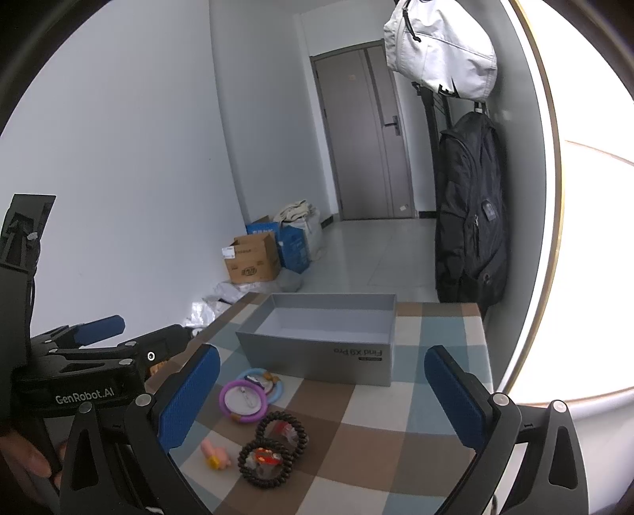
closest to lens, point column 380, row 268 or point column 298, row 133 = Point column 380, row 268
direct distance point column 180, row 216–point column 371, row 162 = 1.94 meters
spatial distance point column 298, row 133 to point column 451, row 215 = 2.00 meters
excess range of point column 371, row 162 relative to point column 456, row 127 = 1.90 meters
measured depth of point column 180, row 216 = 1.03 meters
